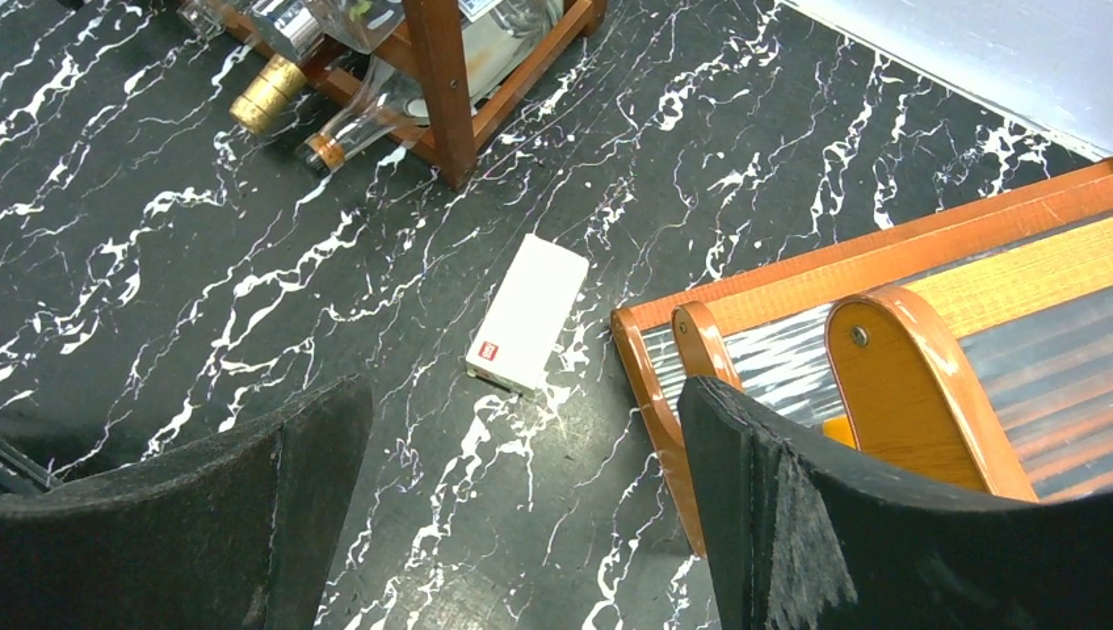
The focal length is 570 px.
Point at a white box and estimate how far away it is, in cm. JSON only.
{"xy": [529, 314], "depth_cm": 42.4}
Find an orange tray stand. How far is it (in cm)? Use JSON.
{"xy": [788, 281], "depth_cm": 31.0}
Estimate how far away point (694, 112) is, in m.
0.527
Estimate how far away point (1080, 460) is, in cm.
16.0
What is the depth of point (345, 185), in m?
0.483
